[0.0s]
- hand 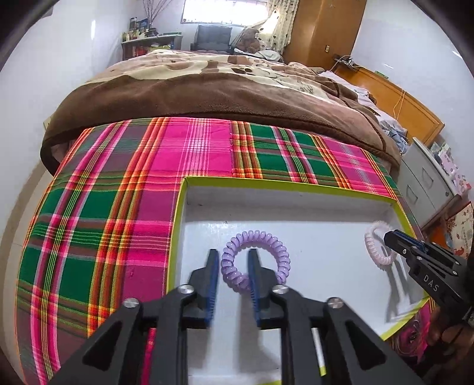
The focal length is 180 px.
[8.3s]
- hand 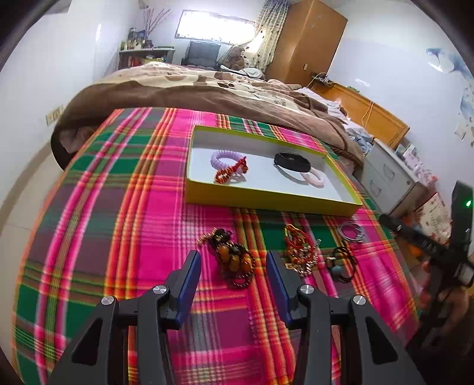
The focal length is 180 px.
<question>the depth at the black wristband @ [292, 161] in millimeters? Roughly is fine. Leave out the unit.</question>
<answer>287</answer>
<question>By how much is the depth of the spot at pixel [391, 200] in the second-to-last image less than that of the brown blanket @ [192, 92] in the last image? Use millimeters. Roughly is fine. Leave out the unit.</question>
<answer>504</answer>
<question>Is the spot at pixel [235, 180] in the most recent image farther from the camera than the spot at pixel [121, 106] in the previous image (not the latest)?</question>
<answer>no</answer>
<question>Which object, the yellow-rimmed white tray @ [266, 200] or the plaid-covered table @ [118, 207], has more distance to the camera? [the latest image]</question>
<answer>yellow-rimmed white tray</answer>
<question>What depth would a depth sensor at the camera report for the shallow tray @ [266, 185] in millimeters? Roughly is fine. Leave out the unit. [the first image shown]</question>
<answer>157</answer>
